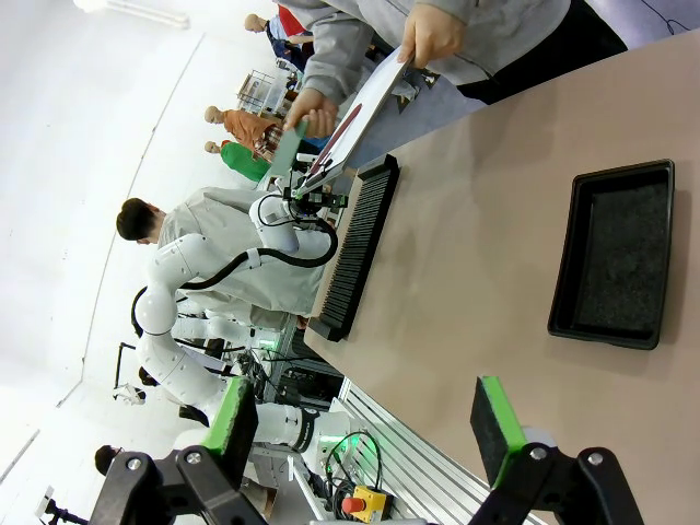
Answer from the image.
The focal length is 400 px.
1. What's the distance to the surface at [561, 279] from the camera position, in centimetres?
Looks like 39.2 cm.
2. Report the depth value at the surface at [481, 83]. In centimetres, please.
The depth is 75.1 cm.
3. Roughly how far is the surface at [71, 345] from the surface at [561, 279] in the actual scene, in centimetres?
Around 607.3 cm, point to point.
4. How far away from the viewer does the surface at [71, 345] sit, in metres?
Around 4.602 m.
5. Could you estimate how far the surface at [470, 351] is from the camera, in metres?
Depth: 0.538 m.
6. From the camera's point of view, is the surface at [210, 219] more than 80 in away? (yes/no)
no
